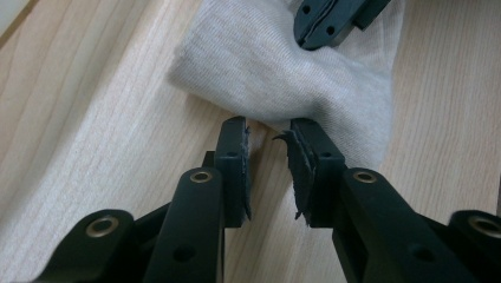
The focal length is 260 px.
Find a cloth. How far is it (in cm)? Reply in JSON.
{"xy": [242, 66], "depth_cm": 8.6}
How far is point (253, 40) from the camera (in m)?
0.083
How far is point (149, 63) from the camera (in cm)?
11.4
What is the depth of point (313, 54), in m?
0.096
